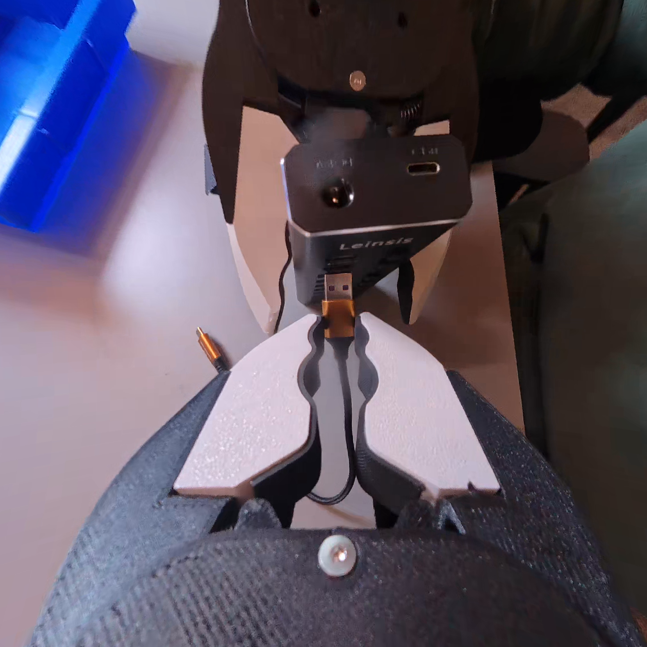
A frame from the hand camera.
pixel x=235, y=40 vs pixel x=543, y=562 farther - Pixel x=235, y=40.
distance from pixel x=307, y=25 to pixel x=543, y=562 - 15.4 cm.
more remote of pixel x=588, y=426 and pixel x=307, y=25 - Pixel x=588, y=426.
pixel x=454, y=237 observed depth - 26.3 cm.
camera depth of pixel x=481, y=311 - 24.9 cm.
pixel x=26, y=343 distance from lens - 24.1 cm.
